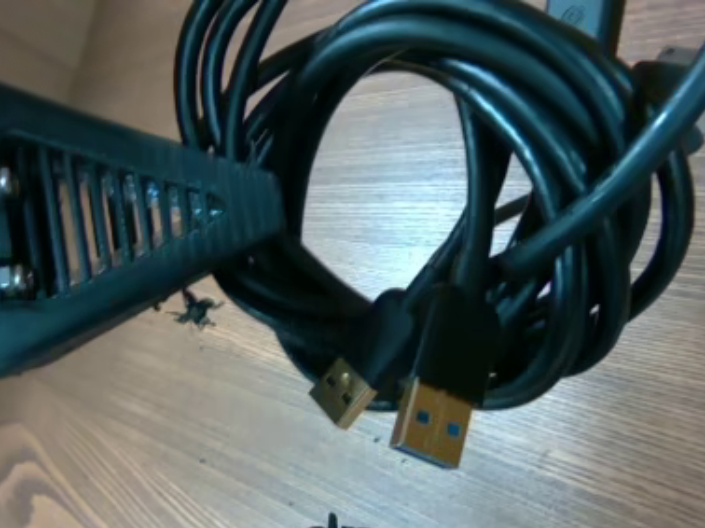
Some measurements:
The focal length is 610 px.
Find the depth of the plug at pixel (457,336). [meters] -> Around 0.122 m.
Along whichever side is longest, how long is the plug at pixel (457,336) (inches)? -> Probably 1.3 in.
